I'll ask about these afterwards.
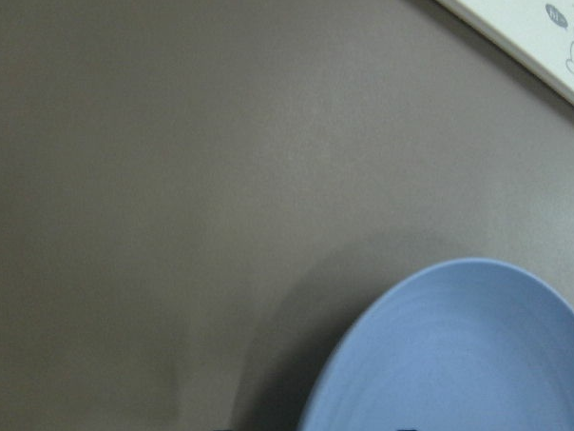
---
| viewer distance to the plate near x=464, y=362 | 9.4 inches |
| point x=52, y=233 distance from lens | 6.5 inches |
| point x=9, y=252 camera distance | 6.2 inches |
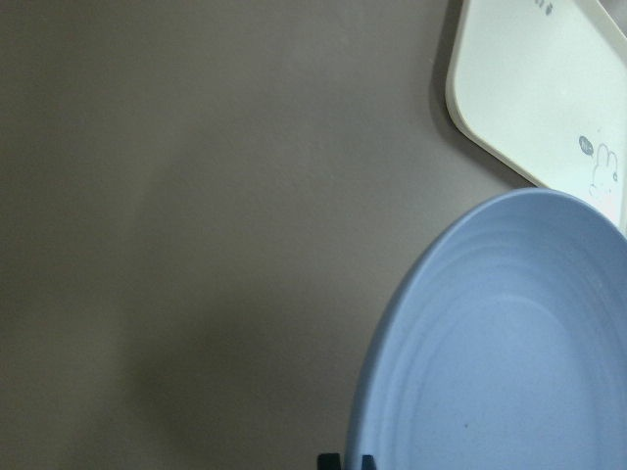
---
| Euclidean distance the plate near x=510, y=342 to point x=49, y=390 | 7.6 inches |
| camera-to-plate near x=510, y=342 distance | 8.0 inches |
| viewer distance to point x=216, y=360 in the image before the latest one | 7.2 inches |
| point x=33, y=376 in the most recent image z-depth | 6.9 inches |
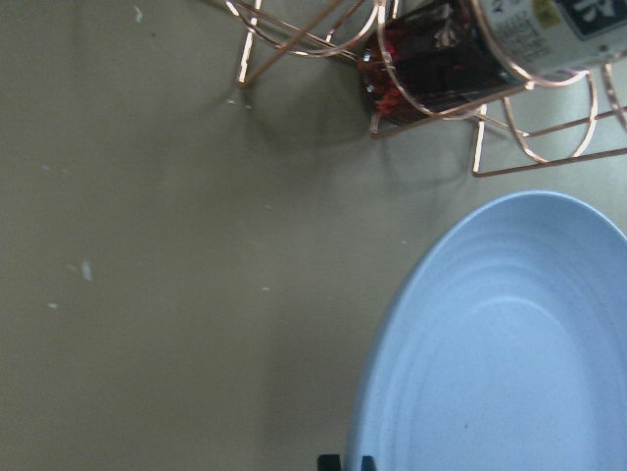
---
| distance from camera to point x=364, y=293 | 11.2 inches |
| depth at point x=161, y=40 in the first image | 7.9 inches |
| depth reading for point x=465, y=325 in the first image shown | 9.5 inches |
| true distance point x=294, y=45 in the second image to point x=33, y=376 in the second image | 8.1 inches |
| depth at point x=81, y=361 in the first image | 6.3 inches |
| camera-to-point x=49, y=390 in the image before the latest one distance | 7.0 inches |
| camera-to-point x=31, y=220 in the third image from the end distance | 6.4 inches |
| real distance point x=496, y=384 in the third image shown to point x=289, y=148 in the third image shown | 6.4 inches |
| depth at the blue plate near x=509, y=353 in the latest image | 8.5 inches |
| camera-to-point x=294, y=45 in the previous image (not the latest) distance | 10.0 inches |
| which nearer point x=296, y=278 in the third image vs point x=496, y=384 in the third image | point x=496, y=384 in the third image |
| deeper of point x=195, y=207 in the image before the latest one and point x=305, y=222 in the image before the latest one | point x=305, y=222 in the image before the latest one |
